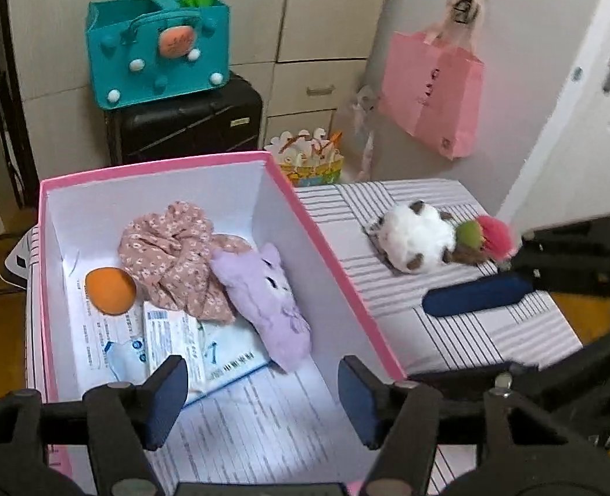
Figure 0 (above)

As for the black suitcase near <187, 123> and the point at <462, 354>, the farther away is the black suitcase near <187, 123>.
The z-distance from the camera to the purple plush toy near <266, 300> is 32.8 cm.
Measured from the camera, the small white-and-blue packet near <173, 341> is 30.0 cm away.
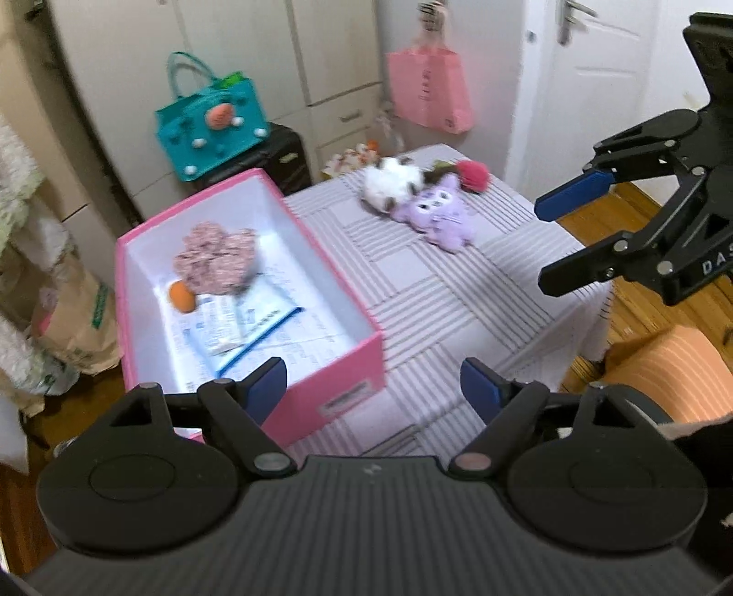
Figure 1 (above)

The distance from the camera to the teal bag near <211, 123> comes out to 72.9 cm.
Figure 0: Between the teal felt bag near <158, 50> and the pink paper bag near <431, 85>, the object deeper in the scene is the pink paper bag.
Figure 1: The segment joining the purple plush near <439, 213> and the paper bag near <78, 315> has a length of 103.3 cm.
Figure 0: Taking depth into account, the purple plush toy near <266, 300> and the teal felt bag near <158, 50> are 64.8 cm apart.
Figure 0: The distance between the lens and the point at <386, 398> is 10.5 cm.
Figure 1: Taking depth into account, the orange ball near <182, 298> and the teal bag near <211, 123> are 58.2 cm apart.
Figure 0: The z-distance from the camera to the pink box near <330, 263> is 31.0 cm.
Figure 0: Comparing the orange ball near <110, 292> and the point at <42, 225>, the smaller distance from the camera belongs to the point at <42, 225>.
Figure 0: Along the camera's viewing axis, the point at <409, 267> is 43.3 cm out.
